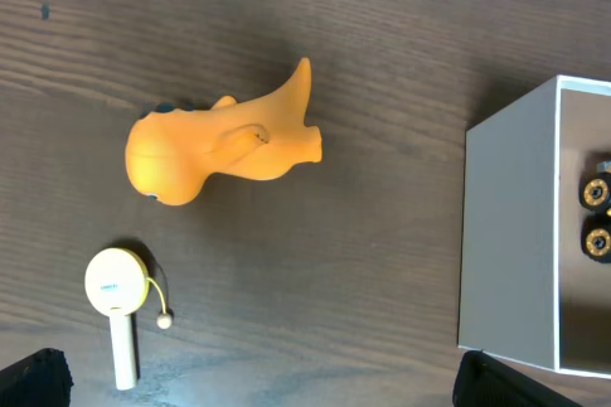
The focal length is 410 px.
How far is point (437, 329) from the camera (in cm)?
33.2
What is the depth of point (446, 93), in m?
0.363
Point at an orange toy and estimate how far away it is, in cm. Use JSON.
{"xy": [248, 139], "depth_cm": 26.1}
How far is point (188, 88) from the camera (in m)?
0.343
